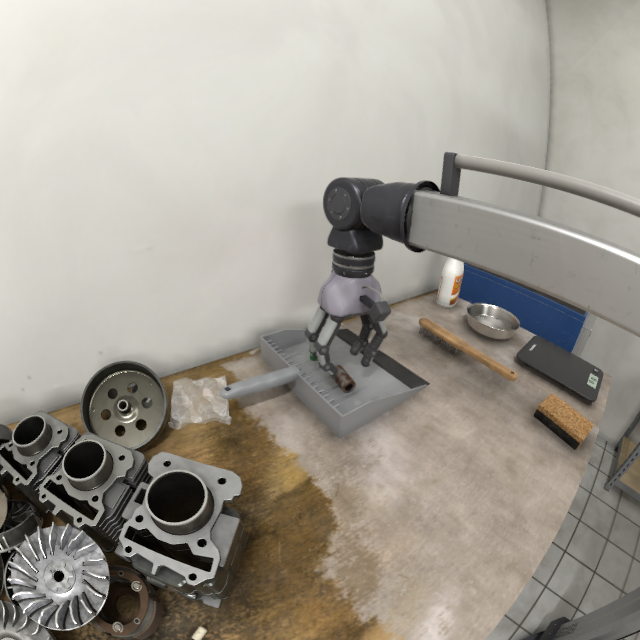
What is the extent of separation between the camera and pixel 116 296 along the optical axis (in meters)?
0.422

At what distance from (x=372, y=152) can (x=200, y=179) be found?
1.218ft

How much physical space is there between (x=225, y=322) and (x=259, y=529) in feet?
1.229

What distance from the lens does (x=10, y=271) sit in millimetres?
293

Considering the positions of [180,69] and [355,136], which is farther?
[355,136]

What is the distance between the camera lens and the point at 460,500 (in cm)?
32.6

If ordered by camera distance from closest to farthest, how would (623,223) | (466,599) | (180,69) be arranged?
(466,599) → (180,69) → (623,223)

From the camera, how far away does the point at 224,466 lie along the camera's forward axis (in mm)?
370

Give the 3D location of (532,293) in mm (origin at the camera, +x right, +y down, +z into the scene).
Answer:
(636, -79, 780)

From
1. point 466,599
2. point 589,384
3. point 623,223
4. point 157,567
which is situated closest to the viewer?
point 157,567

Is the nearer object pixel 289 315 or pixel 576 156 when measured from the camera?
pixel 289 315

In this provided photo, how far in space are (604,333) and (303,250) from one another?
66.88 inches

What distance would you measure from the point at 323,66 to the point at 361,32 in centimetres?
14.2

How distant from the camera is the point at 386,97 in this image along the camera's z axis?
55.1cm

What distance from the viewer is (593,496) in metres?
0.929

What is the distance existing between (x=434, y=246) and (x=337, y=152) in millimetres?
371

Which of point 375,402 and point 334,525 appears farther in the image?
point 375,402

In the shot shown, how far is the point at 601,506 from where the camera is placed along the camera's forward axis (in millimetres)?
865

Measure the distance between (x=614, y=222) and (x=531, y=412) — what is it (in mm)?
1401

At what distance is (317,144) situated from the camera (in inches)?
20.42

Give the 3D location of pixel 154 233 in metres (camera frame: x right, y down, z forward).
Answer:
(-0.256, -0.134, 0.422)

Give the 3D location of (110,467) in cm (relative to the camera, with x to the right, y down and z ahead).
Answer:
(-23.2, 16.3, 26.3)

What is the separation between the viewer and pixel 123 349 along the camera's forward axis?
0.461 metres
